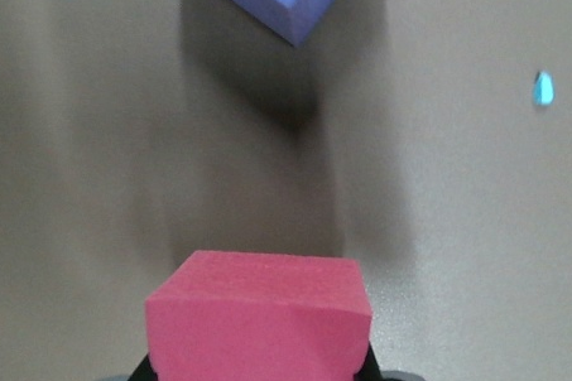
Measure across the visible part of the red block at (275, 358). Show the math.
Real size ≈ 5.2 cm
Edge pixels: (150, 358), (363, 358)
Size in the image = 363 - 150 = 213 px
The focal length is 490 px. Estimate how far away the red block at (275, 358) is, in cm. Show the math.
Depth = focal length · real size / size in the image = 490 · 5.2 / 213 = 12.0 cm
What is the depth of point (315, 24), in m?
0.199
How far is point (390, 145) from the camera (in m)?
0.199
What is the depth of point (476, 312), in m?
0.199
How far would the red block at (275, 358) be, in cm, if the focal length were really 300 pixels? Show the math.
Depth = focal length · real size / size in the image = 300 · 5.2 / 213 = 7.3 cm
